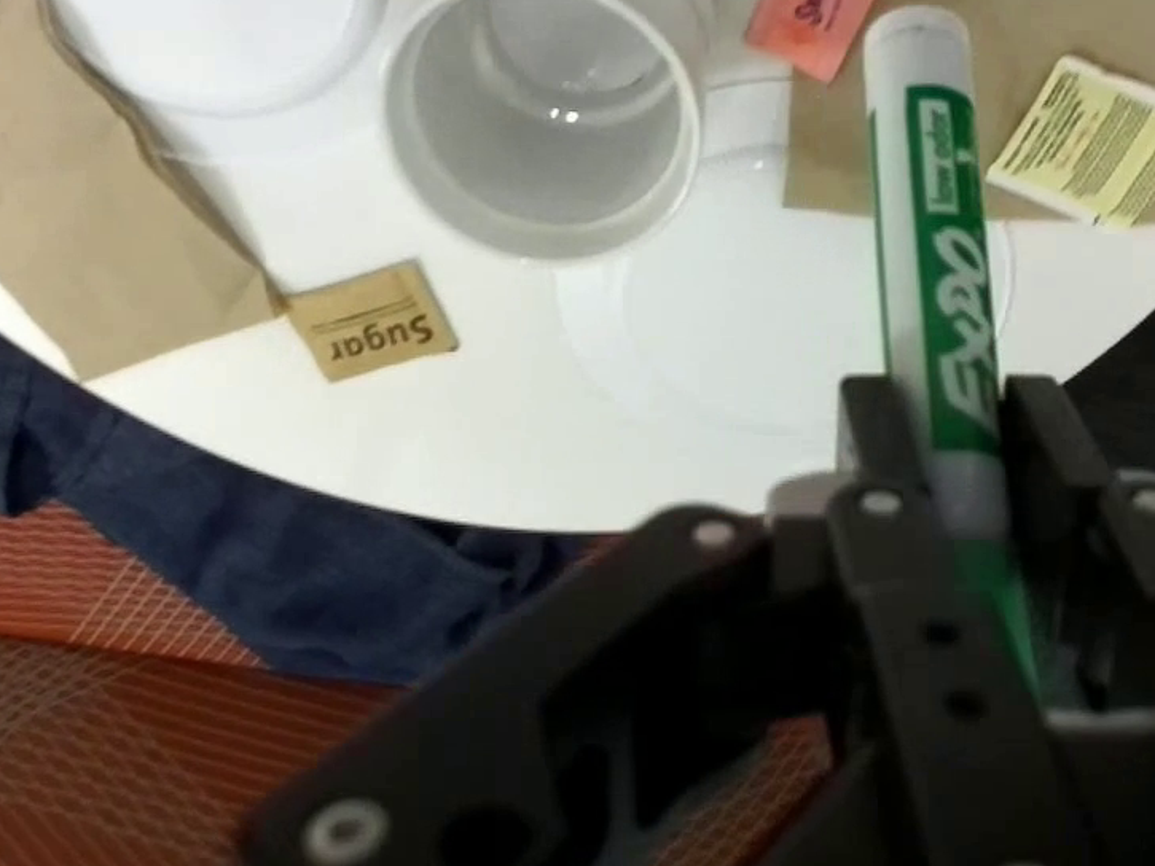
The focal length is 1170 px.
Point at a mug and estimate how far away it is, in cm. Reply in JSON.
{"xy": [544, 113], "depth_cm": 40.6}
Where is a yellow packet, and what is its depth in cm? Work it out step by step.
Pixel: (1103, 137)
Edge pixels: (1057, 211), (1140, 83)
Span in the image = sqrt((1140 - 1057)^2 + (211 - 83)^2) = 153 px
Physical span: about 5.6 cm
Depth = focal length * physical span / span in the image = 1170 * 5.6 / 153 = 42.8 cm
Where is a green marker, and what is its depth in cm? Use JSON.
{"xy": [934, 277], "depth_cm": 16.9}
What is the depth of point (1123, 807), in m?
0.086
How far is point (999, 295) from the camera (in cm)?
48.4
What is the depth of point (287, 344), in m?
0.502
